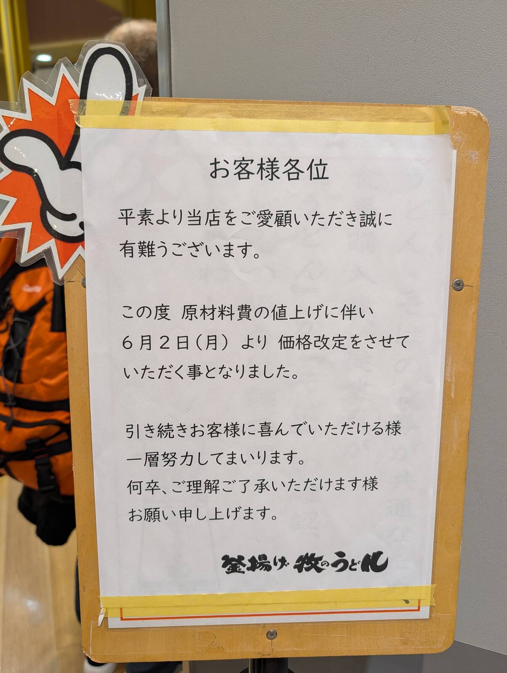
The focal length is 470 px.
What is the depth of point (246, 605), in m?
0.421
